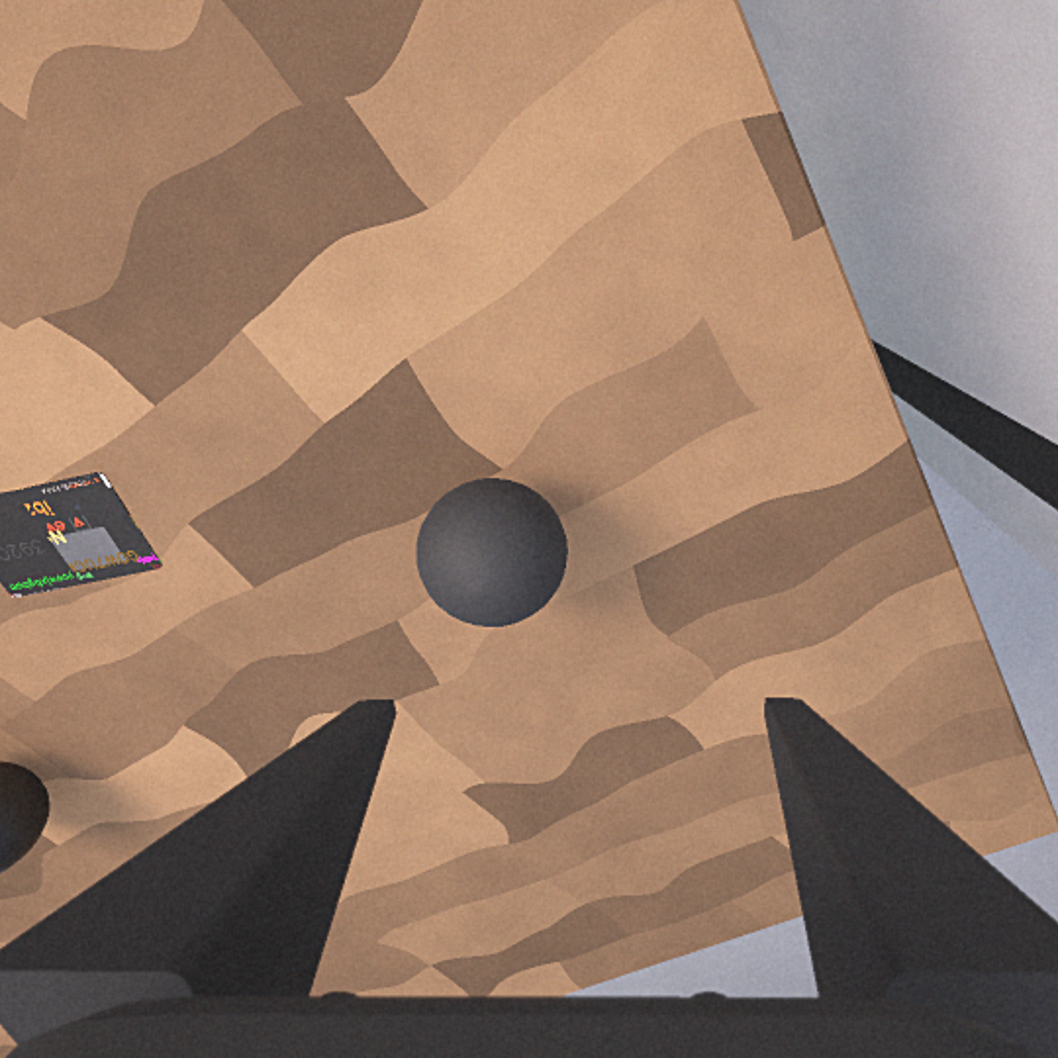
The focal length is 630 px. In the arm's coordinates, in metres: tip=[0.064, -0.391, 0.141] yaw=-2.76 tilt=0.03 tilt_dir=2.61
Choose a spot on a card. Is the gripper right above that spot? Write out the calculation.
Card: pixel (53, 535)
Going straight down, the gripper lands at: (598, 417)
Gap right in the image: about -0.270 m
Gap up in the image: about -0.055 m
Image right, in the arm's axes = (cos(yaw), sin(yaw)) = (cos(-2.76), sin(-2.76)) = (-0.928, -0.372)
Image up, in the arm's axes = (-sin(yaw), cos(yaw)) = (0.372, -0.928)
Move = gap right * image right + gap up * image up = -0.270 * (-0.928, -0.372) + (-0.055) * (0.372, -0.928) = (0.230, 0.151) m
Goal = tip + move = (0.064, -0.391) + (0.230, 0.151) = (0.294, -0.240) m
Length of the move = sqrt(0.230^2 + 0.151^2) = 0.275 m
Lined up (within 0.02 m)? 0.275 >= 0.02, so no
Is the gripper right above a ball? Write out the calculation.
Ball: pixel (492, 553)
Going straight down, the gripper lands at: (598, 417)
Gap right in the image: about -0.042 m
Gap up in the image: about -0.035 m
Image right, in the arm's axes = (cos(yaw), sin(yaw)) = (cos(-2.76), sin(-2.76)) = (-0.928, -0.372)
Image up, in the arm's axes = (-sin(yaw), cos(yaw)) = (0.372, -0.928)
Move = gap right * image right + gap up * image up = -0.042 * (-0.928, -0.372) + (-0.035) * (0.372, -0.928) = (0.026, 0.048) m
Goal = tip + move = (0.064, -0.391) + (0.026, 0.048) = (0.090, -0.343) m
Length of the move = sqrt(0.026^2 + 0.048^2) = 0.055 m
Lined up (within 0.02 m)? 0.055 >= 0.02, so no
